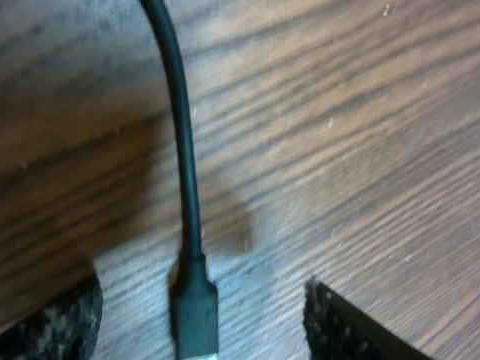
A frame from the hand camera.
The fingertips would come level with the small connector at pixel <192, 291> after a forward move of 0.6 cm.
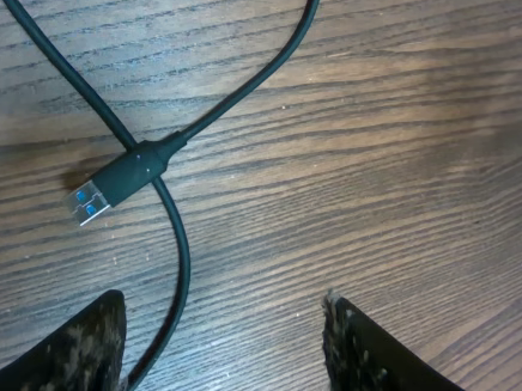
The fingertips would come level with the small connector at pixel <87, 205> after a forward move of 5.0 cm.
